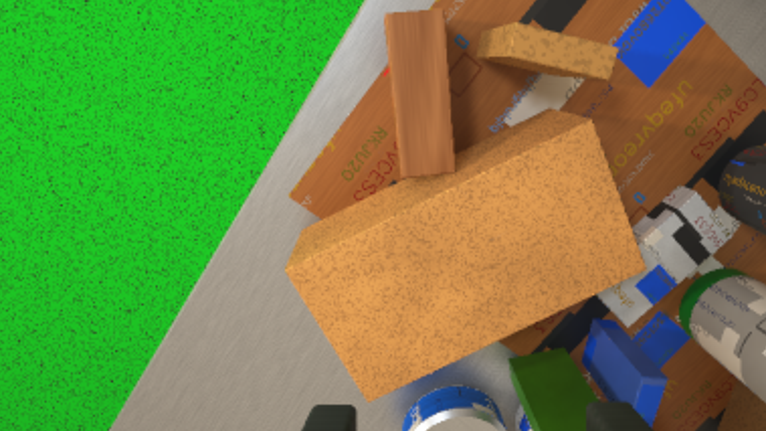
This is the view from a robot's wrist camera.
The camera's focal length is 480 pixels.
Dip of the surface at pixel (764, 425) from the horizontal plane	90°
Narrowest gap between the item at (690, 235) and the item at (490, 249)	2 cm
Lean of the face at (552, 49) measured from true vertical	90°
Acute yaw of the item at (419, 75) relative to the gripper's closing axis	86°
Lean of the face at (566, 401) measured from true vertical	0°
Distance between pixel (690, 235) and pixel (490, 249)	17 cm
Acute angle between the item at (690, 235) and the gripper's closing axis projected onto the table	44°
